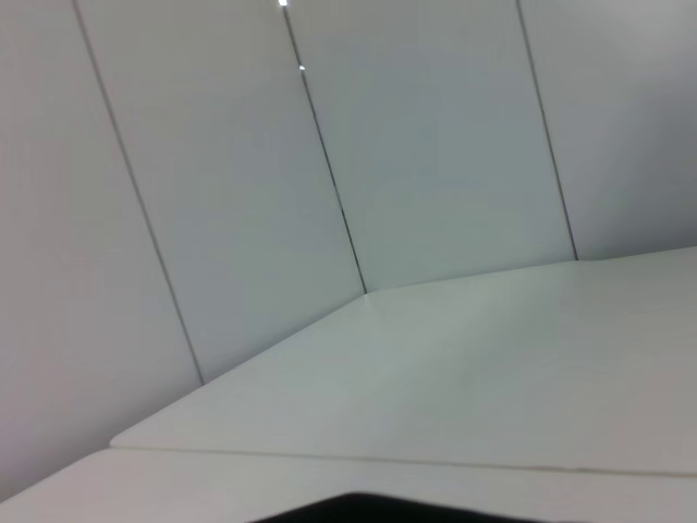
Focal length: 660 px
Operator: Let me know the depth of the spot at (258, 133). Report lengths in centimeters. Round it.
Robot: 105 centimeters
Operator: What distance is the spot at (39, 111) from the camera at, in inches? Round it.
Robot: 31 inches
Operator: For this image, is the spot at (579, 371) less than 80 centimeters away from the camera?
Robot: Yes
